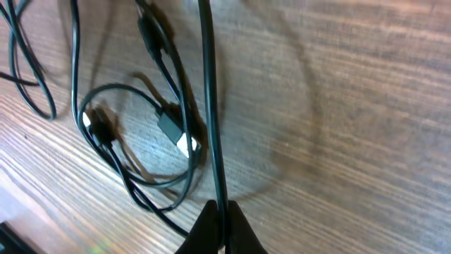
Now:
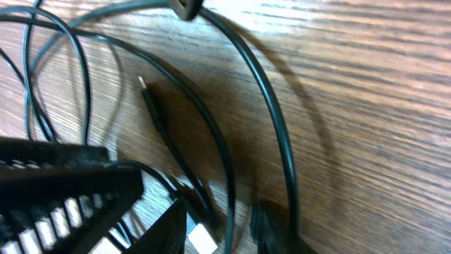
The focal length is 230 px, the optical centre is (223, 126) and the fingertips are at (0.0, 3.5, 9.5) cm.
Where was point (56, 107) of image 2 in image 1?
[44, 49]
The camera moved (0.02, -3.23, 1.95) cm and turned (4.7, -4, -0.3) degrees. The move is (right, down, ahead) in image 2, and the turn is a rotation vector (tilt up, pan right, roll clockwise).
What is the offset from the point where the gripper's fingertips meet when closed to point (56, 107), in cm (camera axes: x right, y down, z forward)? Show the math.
In image 1: (44, 49)
Lens distortion: small
Corrected for the turn = (44, 49) rotated by (-4.7, 4, 0.3) degrees = (72, 72)
Disparity in y = 72 - 107 = -35 px
Pixels from centre = 72 - 126 = -54 px
Depth = (focal length · move down - pixels from centre · move ahead) / disparity = (230 · (-3.23) - (-54) · 1.95) / (-35) = (-742.9 - (-105.3)) / (-35) = -637.6 / (-35) = 18.2 cm
Right of the camera ≈ -13.5 cm
Down from the camera ≈ -1.5 cm
From the fingertips = (right, down, depth) - fingertips = (-13.5, -1.5, 18.2) - (0.0, 3.5, 9.5) = (-13.5, -5.0, 8.7) cm
Between the fingers? no
